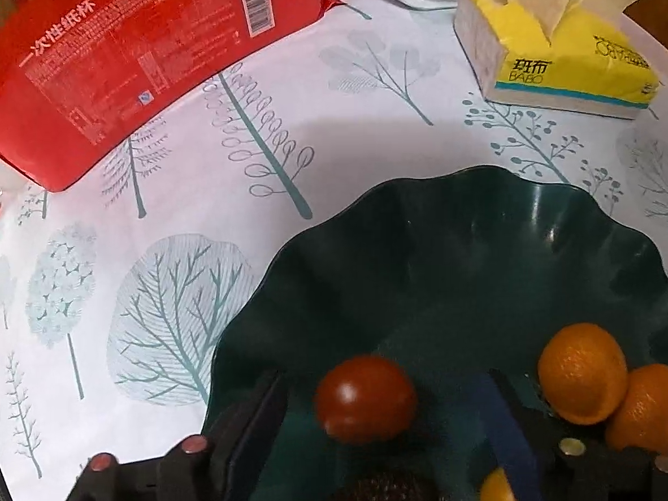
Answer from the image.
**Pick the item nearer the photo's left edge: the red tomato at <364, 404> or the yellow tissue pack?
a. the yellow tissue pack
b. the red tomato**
b. the red tomato

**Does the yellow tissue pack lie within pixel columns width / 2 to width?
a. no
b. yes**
b. yes

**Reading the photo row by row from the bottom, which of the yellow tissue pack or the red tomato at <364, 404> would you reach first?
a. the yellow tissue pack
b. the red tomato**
b. the red tomato

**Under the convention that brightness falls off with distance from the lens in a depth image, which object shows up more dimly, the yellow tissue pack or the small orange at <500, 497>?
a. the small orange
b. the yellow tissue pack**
b. the yellow tissue pack

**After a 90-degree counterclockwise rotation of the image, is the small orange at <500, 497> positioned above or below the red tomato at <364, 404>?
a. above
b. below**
a. above

